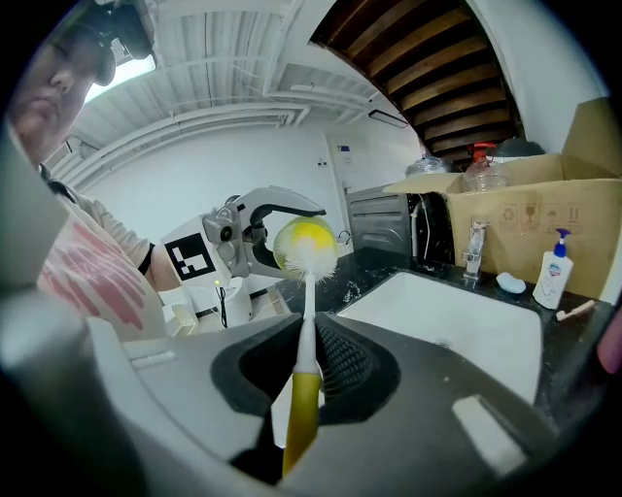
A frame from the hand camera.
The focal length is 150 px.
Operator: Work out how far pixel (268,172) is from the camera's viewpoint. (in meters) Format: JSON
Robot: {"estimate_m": 2.01}
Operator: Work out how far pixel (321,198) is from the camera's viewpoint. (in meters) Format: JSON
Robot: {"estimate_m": 2.35}
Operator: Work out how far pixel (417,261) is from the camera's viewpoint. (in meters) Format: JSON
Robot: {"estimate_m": 0.47}
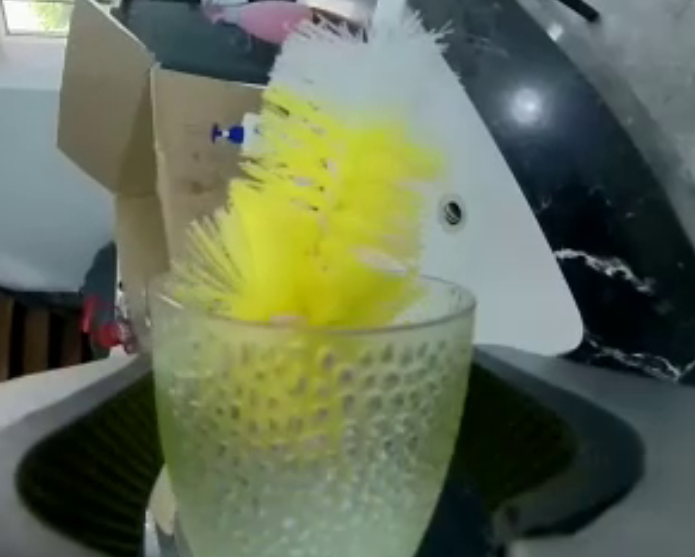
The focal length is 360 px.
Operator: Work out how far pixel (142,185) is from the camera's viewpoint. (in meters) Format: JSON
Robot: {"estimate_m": 0.95}
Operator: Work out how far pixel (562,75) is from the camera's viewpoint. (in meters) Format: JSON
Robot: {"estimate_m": 0.23}
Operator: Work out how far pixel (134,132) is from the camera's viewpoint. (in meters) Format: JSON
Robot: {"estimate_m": 0.73}
